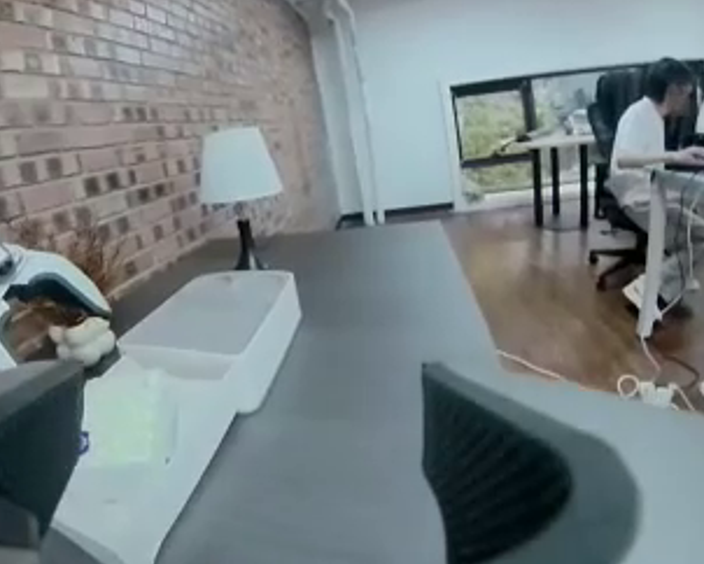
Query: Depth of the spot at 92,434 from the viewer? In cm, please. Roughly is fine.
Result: ~26 cm
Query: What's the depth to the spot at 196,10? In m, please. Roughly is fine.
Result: ~1.09 m
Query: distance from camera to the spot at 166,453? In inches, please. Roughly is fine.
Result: ~12 in
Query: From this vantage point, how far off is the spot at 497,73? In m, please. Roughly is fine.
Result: ~3.35 m
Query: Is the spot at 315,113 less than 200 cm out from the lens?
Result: No
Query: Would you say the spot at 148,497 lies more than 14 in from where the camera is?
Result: No
